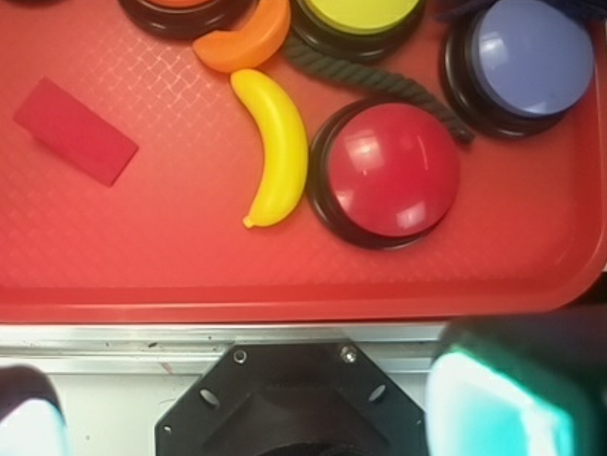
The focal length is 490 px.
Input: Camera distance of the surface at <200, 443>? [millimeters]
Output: 255 millimeters
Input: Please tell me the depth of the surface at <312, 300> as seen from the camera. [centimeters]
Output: 28.2 centimeters
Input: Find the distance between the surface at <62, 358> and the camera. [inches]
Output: 10.5 inches
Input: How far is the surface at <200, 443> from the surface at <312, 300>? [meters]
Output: 0.099 meters
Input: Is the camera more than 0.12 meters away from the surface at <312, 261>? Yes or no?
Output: yes
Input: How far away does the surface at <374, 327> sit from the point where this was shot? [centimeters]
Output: 29.1 centimeters
